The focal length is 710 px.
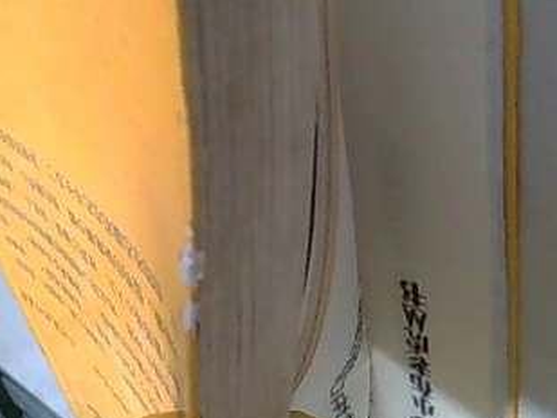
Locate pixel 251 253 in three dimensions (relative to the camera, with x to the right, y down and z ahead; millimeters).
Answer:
(-2, 4, 62)

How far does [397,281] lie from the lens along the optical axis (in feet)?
0.32

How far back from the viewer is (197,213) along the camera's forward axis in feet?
0.18

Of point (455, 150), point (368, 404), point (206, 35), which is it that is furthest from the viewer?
point (368, 404)

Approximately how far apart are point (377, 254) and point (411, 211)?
11 millimetres

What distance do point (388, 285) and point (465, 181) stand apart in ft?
0.08

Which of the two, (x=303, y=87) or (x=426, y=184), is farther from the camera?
(x=426, y=184)

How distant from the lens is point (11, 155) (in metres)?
0.12

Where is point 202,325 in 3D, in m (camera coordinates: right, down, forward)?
(-0.007, 0.010, 0.060)

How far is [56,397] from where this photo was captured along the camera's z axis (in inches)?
12.44

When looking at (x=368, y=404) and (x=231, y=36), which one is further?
(x=368, y=404)

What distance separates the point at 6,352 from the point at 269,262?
1.060ft

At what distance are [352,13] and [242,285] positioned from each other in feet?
0.11

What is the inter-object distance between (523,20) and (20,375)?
0.34 metres

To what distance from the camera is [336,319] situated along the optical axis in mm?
101

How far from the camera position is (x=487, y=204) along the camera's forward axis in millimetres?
80

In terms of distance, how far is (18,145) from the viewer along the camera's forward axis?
0.12 m

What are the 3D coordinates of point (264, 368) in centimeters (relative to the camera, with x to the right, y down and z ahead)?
(-0.1, 1.5, 6.8)

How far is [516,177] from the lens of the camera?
7.6 cm

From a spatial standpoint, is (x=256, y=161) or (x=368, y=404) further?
(x=368, y=404)

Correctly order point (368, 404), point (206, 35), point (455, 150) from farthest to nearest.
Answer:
1. point (368, 404)
2. point (455, 150)
3. point (206, 35)

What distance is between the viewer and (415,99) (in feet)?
0.26
